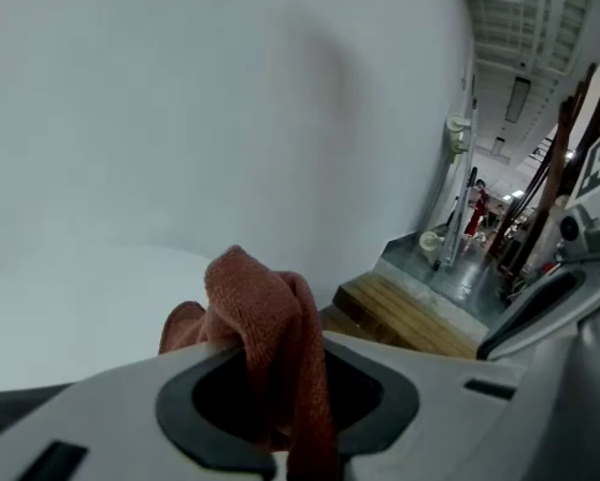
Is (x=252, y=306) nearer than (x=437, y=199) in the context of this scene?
Yes

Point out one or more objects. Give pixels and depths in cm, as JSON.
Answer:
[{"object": "cloth", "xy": [267, 338], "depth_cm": 7.6}]

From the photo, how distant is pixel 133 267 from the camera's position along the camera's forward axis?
18.0 cm

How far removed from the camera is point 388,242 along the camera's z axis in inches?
39.91

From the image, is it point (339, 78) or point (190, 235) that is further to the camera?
point (339, 78)

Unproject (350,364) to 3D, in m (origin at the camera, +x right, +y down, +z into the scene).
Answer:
(0.021, 0.050, 0.066)

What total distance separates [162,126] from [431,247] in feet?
4.558

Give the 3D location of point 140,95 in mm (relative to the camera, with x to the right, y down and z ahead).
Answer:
(-181, -172, 141)

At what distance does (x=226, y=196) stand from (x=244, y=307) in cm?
25.1

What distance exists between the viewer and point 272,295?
0.287 feet

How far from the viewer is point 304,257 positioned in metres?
0.523

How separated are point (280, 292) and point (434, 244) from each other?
1324 millimetres

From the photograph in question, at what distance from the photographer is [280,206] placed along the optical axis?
375mm

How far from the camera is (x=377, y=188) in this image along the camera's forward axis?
2.052 feet

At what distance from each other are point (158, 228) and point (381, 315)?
0.806 meters

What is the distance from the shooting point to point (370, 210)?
670 mm

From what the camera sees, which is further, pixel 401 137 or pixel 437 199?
pixel 437 199

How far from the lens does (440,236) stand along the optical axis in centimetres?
106.9
